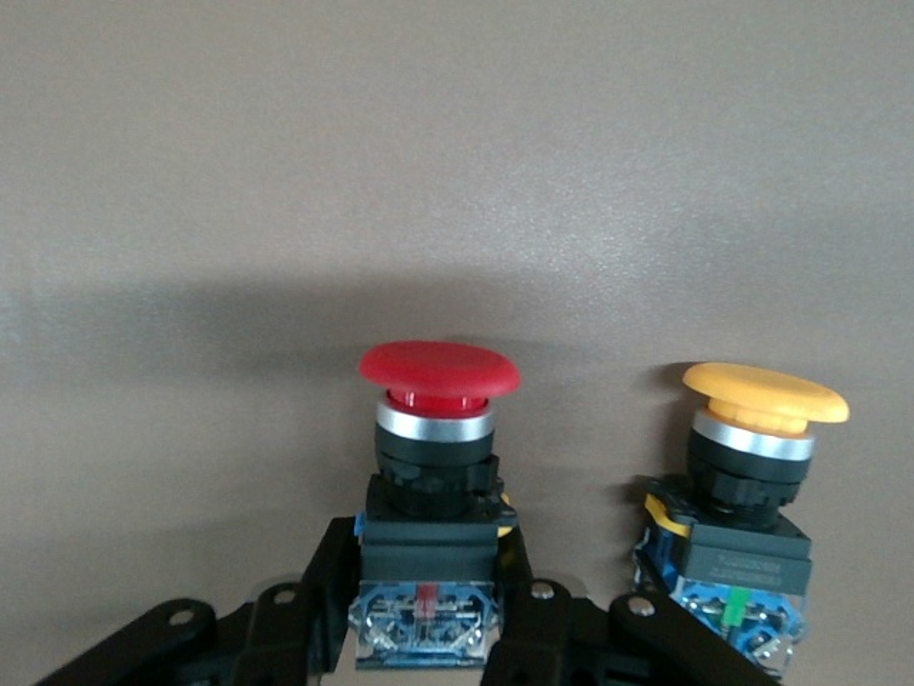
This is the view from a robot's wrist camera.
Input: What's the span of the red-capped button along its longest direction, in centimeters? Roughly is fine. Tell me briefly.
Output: At its longest, the red-capped button measures roughly 4cm.
